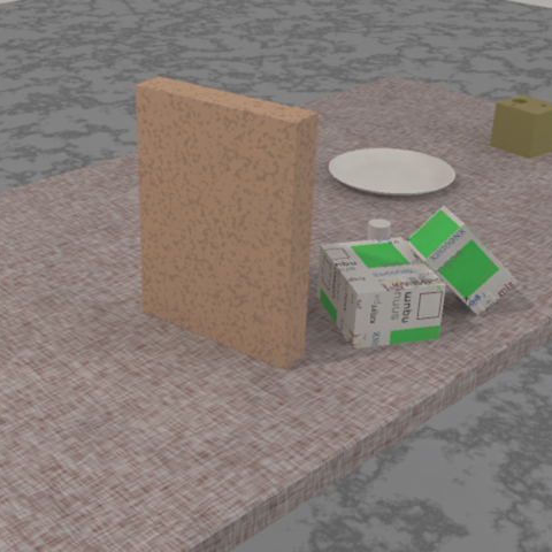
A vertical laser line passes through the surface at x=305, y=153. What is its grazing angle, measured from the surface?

0°.

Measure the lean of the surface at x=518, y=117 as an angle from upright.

0°.

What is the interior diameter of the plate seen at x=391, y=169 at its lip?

6.2 in.

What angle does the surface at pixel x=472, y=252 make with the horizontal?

90°.

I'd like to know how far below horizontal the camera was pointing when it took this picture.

27°.

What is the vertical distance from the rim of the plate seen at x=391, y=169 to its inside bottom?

0.4 in.

